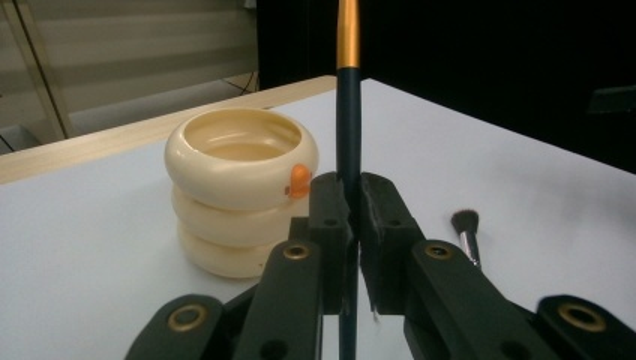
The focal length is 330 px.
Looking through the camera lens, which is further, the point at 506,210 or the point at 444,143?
the point at 444,143

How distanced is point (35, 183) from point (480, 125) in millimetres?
586

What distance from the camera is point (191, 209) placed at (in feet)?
0.68

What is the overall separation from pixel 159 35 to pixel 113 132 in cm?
118.2

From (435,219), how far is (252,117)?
203 mm

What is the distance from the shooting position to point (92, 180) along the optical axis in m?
0.31

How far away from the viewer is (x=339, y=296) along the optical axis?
78mm

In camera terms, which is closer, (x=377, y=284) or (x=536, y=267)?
(x=377, y=284)

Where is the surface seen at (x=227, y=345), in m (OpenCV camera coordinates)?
(-0.016, 0.030, 0.058)

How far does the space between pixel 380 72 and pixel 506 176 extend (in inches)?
35.73

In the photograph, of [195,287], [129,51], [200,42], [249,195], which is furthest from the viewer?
[200,42]

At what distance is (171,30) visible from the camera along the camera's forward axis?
4.632ft

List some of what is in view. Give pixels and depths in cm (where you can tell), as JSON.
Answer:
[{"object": "cup", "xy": [240, 191], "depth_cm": 19.0}, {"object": "gold band", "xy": [348, 39]}]

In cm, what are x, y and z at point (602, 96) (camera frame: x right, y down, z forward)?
(28.7, -8.5, 32.7)

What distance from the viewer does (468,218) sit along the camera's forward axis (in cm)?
30.7

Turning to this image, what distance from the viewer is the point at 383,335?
0.22 m

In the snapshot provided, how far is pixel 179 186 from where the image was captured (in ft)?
0.66

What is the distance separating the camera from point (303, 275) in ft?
0.20
